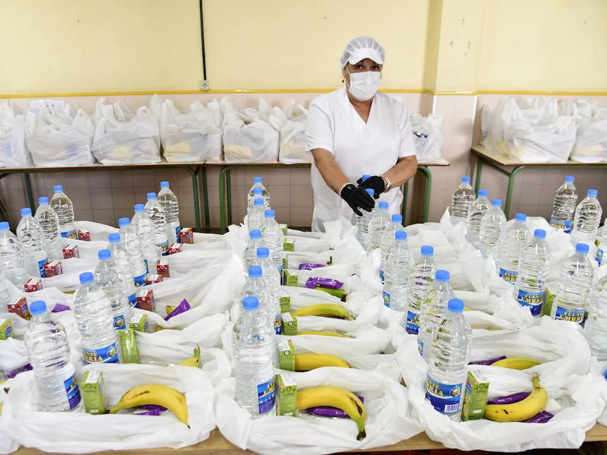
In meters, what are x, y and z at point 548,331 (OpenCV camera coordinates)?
(0.77, 0.33, 1.51)

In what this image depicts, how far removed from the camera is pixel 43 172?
14.6 ft

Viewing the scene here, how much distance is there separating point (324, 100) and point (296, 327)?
5.07ft

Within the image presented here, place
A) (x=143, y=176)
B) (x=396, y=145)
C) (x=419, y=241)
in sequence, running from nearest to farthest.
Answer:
1. (x=419, y=241)
2. (x=396, y=145)
3. (x=143, y=176)

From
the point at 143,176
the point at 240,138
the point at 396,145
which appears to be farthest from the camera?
the point at 143,176

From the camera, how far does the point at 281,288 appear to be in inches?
71.2

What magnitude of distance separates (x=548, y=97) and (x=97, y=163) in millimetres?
4124

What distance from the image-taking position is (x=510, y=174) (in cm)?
402

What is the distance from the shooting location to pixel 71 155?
372cm

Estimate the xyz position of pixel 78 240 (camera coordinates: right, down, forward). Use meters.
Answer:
(-1.10, 0.07, 2.22)

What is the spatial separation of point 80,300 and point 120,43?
3.49m

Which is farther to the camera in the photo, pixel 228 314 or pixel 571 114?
pixel 571 114

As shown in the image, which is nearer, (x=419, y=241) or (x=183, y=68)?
(x=419, y=241)

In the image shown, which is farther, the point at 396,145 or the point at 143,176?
the point at 143,176

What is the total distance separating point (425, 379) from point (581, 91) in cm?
438

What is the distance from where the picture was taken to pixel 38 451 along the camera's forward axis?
1.16 metres

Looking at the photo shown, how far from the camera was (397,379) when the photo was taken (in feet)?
4.47

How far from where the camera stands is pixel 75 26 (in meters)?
4.12

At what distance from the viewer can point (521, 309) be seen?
1.63 metres

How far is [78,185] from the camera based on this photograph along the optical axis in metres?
4.56

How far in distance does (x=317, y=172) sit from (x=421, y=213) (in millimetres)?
2125

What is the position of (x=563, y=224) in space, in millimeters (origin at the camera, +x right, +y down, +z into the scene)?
(1352, -14, 2503)

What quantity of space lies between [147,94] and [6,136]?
1.27m
